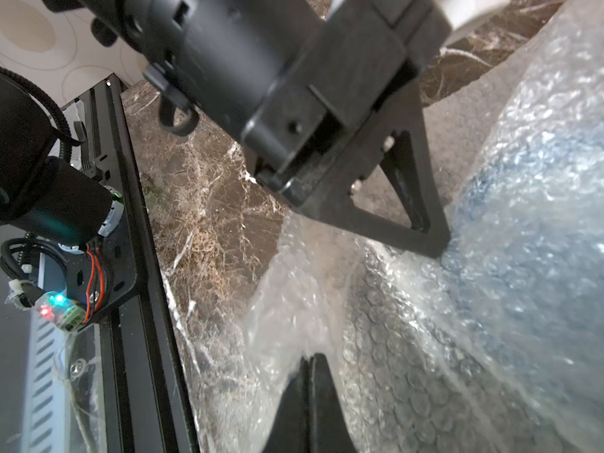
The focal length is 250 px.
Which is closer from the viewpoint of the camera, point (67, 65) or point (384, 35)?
point (384, 35)

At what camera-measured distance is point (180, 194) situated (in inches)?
10.48

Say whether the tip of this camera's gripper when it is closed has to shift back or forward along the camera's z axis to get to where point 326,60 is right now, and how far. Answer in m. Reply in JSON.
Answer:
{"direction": "back", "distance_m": 0.032}

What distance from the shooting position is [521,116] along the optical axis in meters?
0.118

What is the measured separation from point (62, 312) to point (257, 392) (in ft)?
0.569

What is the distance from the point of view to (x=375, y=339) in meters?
0.153

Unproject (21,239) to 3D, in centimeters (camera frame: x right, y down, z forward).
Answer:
(-29.5, 1.3, 27.6)

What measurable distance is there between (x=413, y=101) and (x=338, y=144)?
3.6 centimetres

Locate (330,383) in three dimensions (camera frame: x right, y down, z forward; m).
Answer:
(0.009, 0.045, 0.078)

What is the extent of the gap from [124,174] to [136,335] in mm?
181

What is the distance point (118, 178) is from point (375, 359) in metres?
0.311

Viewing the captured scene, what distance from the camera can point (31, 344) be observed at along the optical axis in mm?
231

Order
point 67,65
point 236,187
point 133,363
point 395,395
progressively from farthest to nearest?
point 67,65 → point 236,187 → point 133,363 → point 395,395

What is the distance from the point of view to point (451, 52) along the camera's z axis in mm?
243

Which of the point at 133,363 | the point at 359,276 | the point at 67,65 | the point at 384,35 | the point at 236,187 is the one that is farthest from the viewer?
the point at 67,65

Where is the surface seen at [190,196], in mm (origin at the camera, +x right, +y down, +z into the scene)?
(-112, -28, 260)

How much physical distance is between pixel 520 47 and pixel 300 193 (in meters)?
0.274

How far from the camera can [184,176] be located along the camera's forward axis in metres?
0.276

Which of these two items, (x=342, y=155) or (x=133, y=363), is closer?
(x=342, y=155)

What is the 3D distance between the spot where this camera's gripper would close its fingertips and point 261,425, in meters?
0.090

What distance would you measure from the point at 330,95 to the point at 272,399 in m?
0.163

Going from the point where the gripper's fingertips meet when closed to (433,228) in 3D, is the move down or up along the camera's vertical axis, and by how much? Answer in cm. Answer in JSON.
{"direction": "up", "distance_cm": 4.9}

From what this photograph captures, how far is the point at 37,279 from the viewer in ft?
0.877

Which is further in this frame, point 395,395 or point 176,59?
point 395,395

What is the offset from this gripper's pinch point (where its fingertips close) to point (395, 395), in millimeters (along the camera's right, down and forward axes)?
(49, 36, 43)

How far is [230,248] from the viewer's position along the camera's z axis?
0.715 feet

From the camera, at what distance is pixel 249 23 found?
3.03 inches
